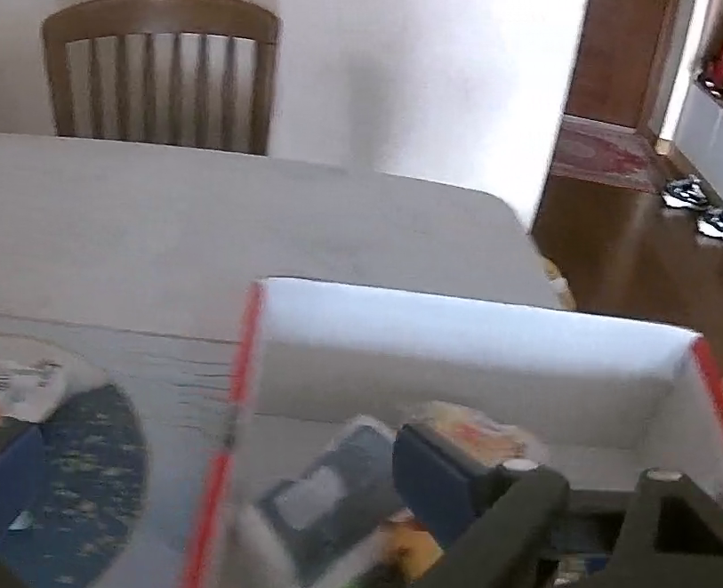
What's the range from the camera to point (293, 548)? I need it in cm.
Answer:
29.9 centimeters
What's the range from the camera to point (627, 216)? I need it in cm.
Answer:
244.1 centimeters
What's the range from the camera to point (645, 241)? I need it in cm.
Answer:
231.9 centimeters
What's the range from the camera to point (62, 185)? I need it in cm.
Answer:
61.3 centimeters
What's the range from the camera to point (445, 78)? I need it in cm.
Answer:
131.4 centimeters
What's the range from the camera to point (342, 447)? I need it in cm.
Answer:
34.0 centimeters
